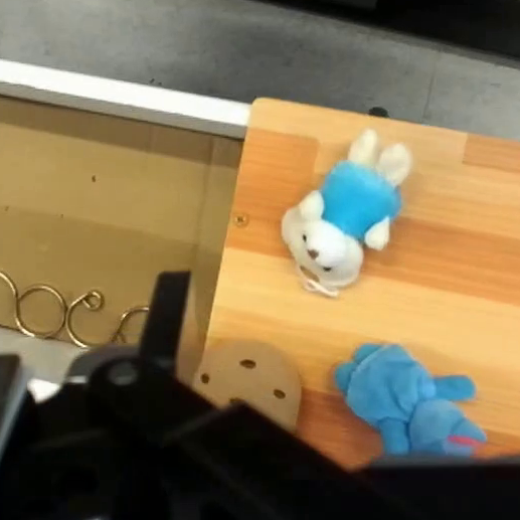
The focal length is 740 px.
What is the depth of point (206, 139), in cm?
45.8
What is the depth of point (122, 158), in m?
0.469
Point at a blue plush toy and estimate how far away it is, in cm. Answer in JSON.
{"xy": [399, 398], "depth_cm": 34.7}
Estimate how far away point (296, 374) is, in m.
0.348
